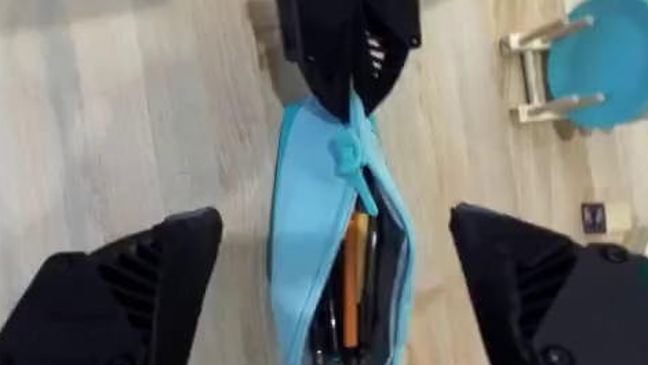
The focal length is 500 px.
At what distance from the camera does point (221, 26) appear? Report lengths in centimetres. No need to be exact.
About 42 centimetres.
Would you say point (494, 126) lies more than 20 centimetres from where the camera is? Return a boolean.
True
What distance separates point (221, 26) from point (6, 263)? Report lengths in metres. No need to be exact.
About 0.24 metres.
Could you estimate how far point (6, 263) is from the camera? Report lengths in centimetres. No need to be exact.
About 36 centimetres.
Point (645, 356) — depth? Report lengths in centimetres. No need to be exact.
About 10 centimetres.
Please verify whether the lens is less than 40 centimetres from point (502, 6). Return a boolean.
False
